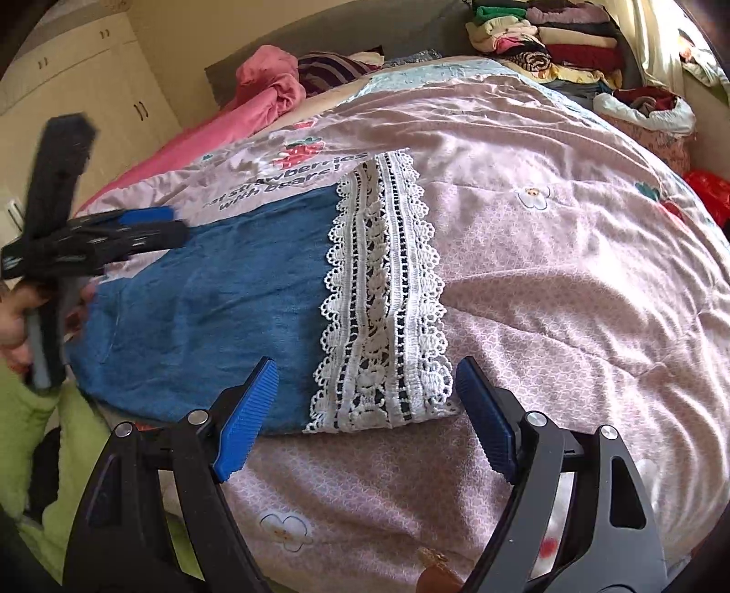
Looking at this photo, is the spot at (359, 345) farther from the camera than the spot at (216, 261)? Answer: no
What's the range from the camera to the spot at (337, 218)? Round it. Answer: 0.20 meters
Estimate the distance from the camera to the spot at (177, 295). Round it. Answer: 0.22 meters
Could you estimate how far the spot at (391, 275) is from the camera? Round it. Answer: 0.14 meters
Find the distance between the spot at (267, 304) and the camera. Round it. Answer: 0.17 meters
What depth would a depth sensor at the camera report for the spot at (562, 235)? Round it. Answer: 0.14 meters
